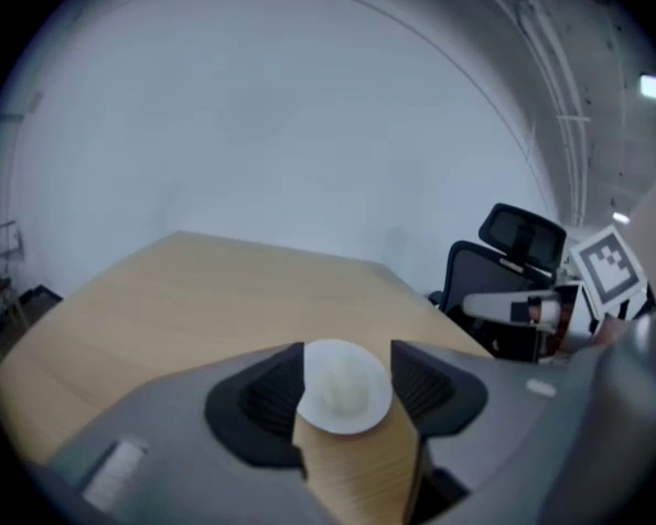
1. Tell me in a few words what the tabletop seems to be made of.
Light wood or wood-look laminate
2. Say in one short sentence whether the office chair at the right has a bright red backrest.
No, the chair's backrest is black.
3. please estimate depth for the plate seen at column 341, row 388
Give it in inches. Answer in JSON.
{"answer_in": 8.1}
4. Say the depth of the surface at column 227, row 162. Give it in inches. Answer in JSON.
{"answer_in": 20.9}
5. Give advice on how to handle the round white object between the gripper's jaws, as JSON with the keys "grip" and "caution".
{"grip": "Close the jaws slowly and evenly on opposite sides of the rim", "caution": "Use light force and keep it level, as it may be breakable or hold something"}
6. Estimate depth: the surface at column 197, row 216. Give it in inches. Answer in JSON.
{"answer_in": 22.5}
